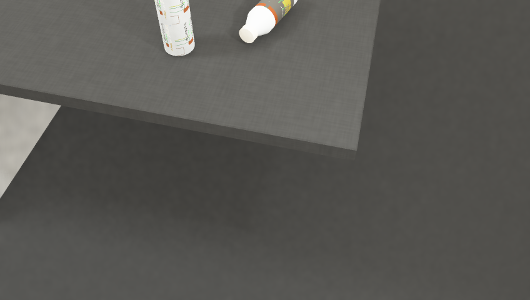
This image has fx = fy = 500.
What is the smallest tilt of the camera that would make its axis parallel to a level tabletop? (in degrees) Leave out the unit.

53

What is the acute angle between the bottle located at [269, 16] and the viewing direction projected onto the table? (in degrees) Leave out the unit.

31

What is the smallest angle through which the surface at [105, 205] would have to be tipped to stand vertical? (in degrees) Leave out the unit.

90

